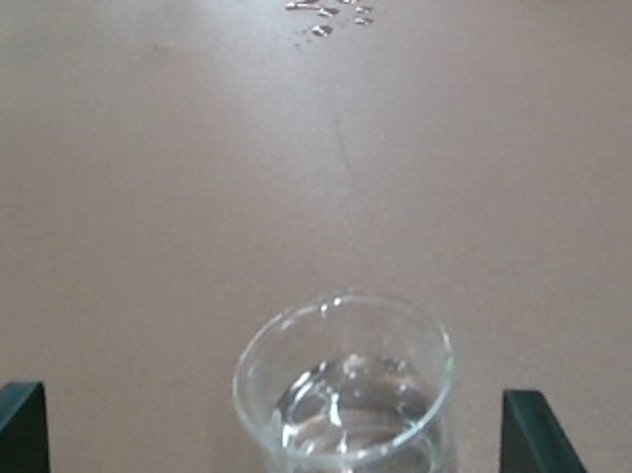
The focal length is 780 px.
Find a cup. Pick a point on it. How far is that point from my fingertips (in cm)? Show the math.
Where the fingertips would meet: pixel (281, 404), depth ≈ 16.4 cm
Cup: pixel (342, 383), depth ≈ 21.0 cm
Ahead = object depth - fingertip depth = 21.0 - 16.4 = 4.6 cm
Right of the fingertips ≈ 1.3 cm
Down from the fingertips ≈ 1.1 cm
Total distance = √(ahead² + right² + down²) = √(4.6² + 1.3² + 1.1²) = 4.9 cm
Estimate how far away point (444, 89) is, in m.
0.396
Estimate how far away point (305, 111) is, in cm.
39.7
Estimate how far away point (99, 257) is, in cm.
31.5
